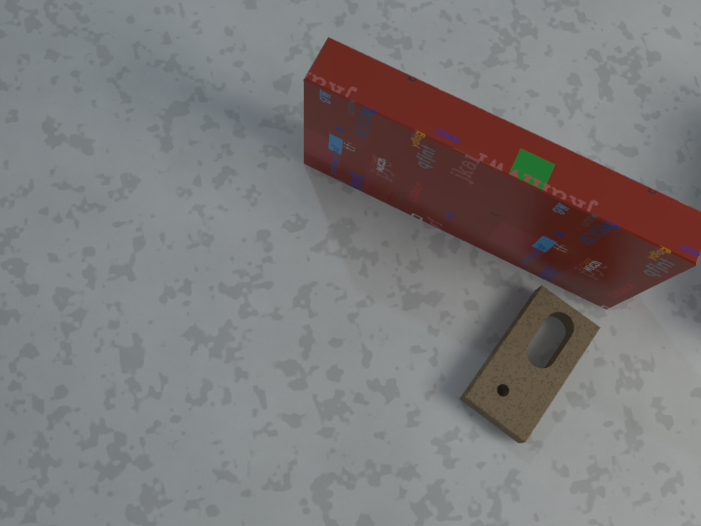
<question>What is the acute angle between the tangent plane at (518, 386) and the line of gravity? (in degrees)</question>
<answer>90°.</answer>
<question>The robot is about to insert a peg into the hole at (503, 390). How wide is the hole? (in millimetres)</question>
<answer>6 mm.</answer>
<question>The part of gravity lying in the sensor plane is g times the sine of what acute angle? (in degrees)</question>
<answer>16°.</answer>
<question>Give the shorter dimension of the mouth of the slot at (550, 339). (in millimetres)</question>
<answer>15 mm.</answer>
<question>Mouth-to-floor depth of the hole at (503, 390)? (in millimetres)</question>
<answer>11 mm.</answer>
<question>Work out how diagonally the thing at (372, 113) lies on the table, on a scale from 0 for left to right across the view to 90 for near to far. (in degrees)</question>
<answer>26°.</answer>
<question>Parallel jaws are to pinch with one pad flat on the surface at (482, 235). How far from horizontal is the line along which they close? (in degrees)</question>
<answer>0°.</answer>
